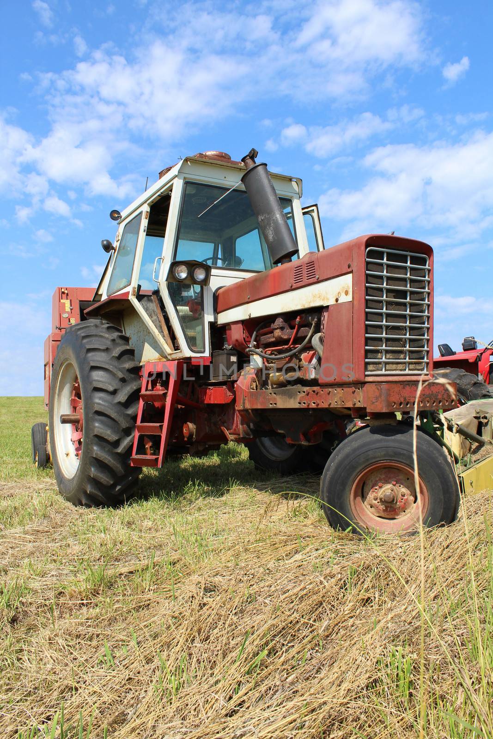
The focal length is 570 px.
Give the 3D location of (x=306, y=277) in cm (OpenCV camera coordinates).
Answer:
(39, -60, 367)

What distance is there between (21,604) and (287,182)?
3837mm

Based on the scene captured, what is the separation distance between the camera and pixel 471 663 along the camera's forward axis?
1829 mm

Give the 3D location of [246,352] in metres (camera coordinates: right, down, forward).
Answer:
(0.00, -0.13, 4.26)

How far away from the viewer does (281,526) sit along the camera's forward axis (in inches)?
138

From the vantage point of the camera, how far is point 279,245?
159 inches

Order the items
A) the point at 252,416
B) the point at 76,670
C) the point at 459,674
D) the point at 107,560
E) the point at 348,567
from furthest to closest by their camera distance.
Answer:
the point at 252,416, the point at 107,560, the point at 348,567, the point at 76,670, the point at 459,674

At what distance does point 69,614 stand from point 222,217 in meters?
3.35

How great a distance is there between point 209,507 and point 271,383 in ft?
3.55

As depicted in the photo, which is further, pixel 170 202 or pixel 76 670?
pixel 170 202

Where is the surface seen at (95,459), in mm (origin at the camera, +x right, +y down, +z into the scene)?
(-1135, 675, 4270)

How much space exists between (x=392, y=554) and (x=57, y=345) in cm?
477

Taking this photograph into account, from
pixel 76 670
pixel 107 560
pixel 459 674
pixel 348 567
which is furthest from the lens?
pixel 107 560

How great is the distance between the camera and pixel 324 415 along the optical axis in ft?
12.3

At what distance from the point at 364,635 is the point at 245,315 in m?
2.64

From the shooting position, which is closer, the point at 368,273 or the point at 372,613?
the point at 372,613

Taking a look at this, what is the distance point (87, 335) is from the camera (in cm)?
474

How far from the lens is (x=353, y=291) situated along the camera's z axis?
3.29 m

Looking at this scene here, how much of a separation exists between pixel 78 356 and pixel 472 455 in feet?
11.1

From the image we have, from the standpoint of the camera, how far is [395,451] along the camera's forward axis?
9.98 ft

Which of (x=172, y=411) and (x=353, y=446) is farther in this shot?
(x=172, y=411)

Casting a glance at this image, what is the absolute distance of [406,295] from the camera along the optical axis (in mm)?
3441

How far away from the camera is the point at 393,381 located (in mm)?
3271
